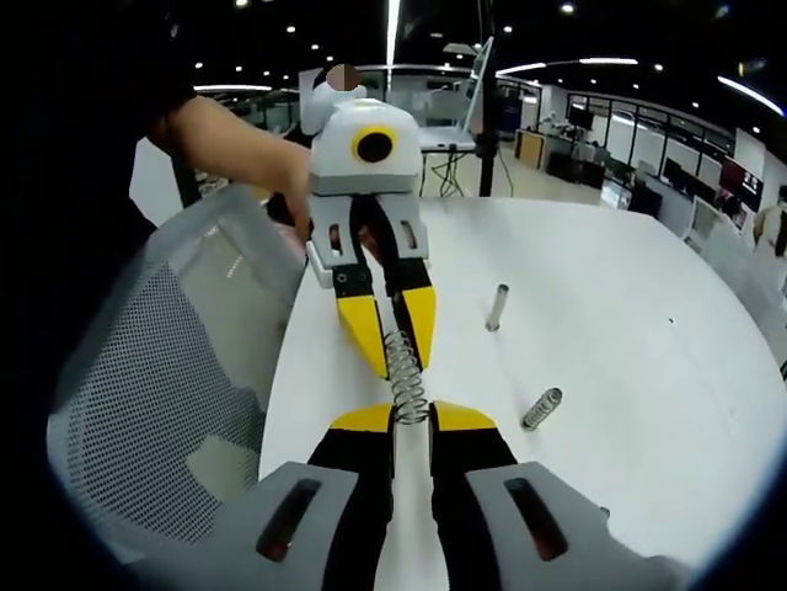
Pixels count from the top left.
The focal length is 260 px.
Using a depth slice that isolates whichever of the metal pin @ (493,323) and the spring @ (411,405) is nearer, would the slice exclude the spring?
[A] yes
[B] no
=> [B] no
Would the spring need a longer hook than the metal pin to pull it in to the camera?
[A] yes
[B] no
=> [B] no
